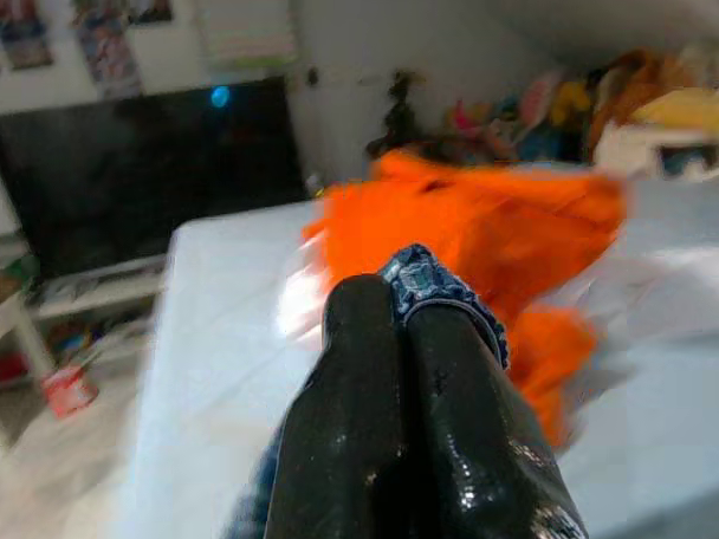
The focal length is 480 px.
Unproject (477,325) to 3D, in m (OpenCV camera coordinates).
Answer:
(0.020, 0.010, 0.082)

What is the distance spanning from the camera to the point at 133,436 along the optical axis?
28.2 cm

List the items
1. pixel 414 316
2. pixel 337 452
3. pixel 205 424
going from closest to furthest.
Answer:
pixel 337 452, pixel 414 316, pixel 205 424

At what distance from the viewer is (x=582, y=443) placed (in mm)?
237

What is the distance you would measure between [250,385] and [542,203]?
22.6cm

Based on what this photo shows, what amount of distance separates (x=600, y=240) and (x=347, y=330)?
28.9cm

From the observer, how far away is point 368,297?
3.30 inches

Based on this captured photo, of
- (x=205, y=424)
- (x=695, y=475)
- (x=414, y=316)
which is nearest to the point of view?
(x=414, y=316)

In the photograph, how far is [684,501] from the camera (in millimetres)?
215

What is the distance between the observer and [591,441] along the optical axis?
23.8 cm

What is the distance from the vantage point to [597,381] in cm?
27.5

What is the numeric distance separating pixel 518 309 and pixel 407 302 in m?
0.246

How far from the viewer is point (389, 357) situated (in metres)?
0.069

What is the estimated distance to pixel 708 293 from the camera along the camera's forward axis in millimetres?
344

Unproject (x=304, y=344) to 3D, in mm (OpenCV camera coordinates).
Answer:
(-40, 55, 354)

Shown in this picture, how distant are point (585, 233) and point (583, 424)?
4.98 inches

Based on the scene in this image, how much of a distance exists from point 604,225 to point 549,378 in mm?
109

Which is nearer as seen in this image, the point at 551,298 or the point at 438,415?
the point at 438,415

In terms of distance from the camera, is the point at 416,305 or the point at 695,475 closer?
the point at 416,305

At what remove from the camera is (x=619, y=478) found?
0.708 ft

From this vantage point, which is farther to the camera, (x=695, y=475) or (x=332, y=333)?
(x=695, y=475)

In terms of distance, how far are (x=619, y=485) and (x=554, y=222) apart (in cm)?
16.1

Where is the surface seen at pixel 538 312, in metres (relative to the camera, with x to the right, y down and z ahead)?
(0.116, 0.028, 0.309)
